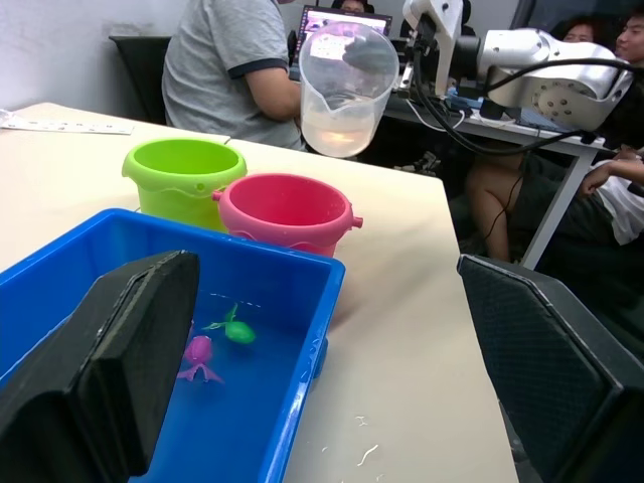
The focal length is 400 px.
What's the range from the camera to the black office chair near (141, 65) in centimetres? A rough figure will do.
89 centimeters

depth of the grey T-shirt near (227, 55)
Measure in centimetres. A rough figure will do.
83 centimeters

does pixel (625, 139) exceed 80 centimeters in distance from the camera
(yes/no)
no

